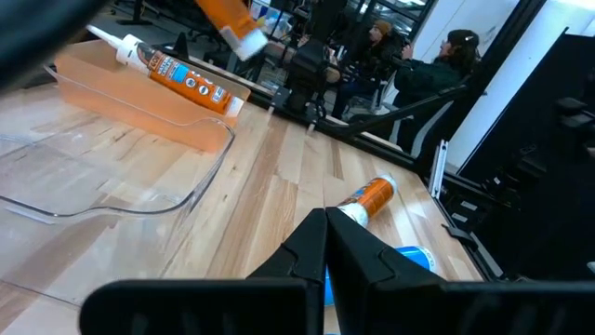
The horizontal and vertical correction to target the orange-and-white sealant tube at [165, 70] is 20.8 centimeters left and 4.3 centimeters up.
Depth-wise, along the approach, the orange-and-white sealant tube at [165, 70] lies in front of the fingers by 36.4 centimeters.
